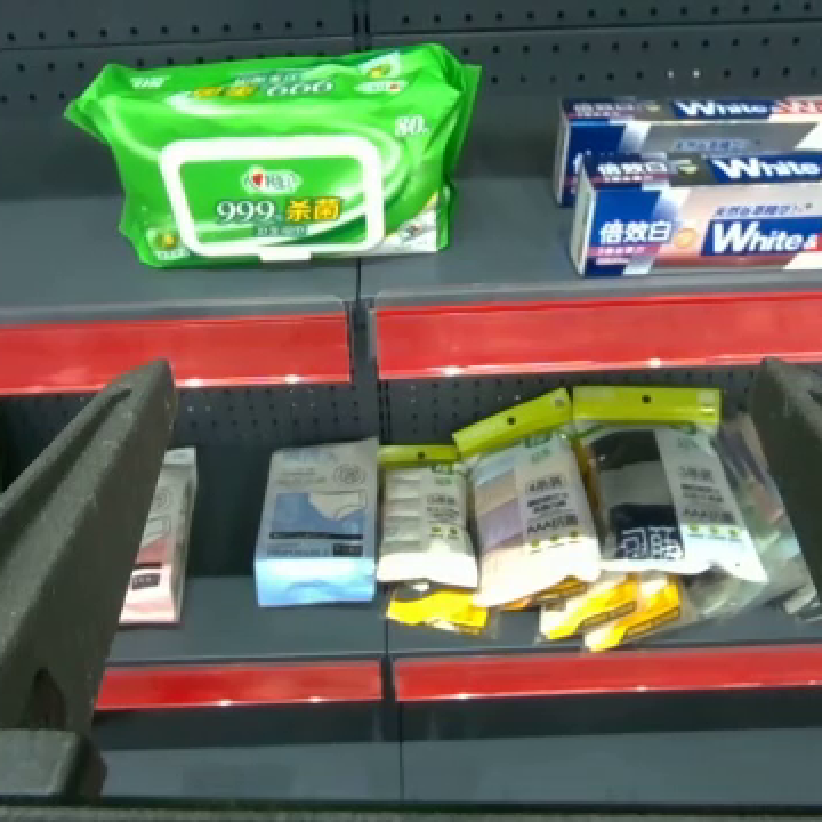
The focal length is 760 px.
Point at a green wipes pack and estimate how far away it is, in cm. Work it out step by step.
Location: (291, 151)
Opposite edges: (120, 167), (460, 147)
Size in the image = √((460 - 120)² + (167 - 147)²) = 341 px
Physical size ≈ 18.3 cm
Distance from the camera = focal length × physical size / size in the image = 760 × 18.3 / 341 = 40.8 cm
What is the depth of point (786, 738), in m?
0.978
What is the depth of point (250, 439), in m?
0.894
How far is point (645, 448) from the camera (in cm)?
78.4
